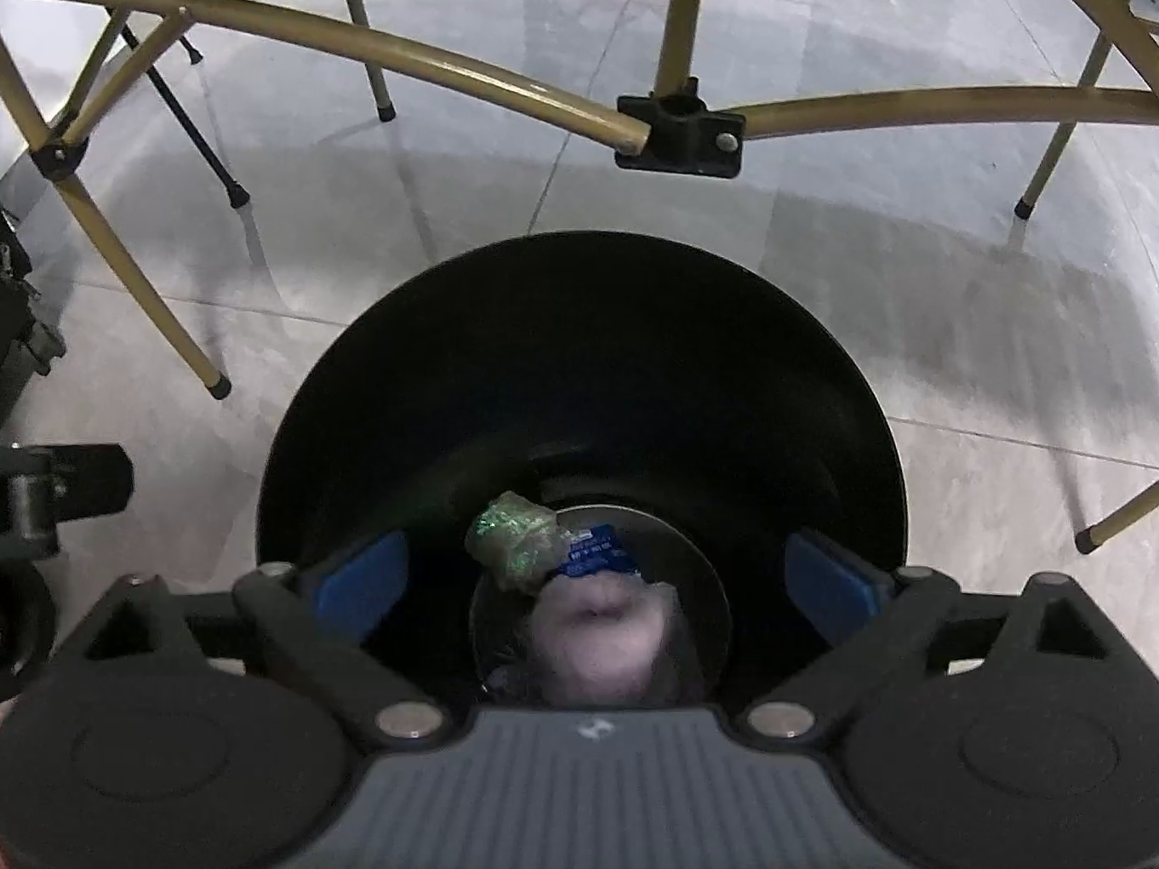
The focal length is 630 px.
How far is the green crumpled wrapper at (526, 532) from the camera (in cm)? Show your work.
True size: about 5.5 cm
Opposite edges: (489, 574), (547, 509)
Size in pixels = sqrt((547 - 489)^2 + (574 - 509)^2) = 87 px
Distance from the camera = focal length * true size / size in pixels = 630 * 5.5 / 87 = 39.8 cm
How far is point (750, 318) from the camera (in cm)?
24.3
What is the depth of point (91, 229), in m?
0.329
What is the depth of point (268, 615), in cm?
7.4
